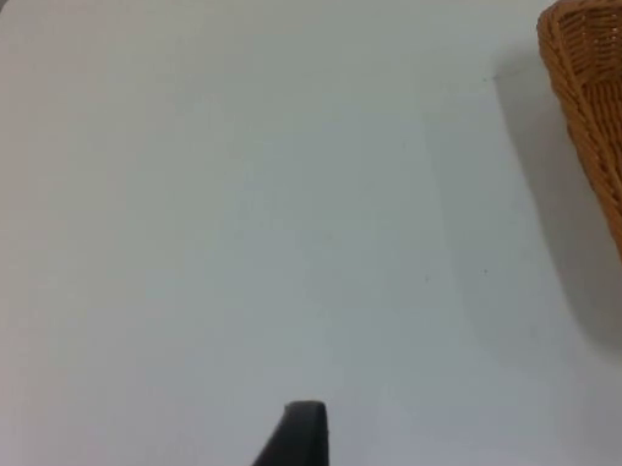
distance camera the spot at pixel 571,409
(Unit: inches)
16.3 in.
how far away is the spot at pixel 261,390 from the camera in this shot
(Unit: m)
0.435 m.
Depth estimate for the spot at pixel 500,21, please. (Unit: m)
0.669 m.
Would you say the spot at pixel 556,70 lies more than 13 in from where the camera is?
Yes.
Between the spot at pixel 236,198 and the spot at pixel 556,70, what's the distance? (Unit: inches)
9.7 in.
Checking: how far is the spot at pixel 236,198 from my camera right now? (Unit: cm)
54.2 cm.
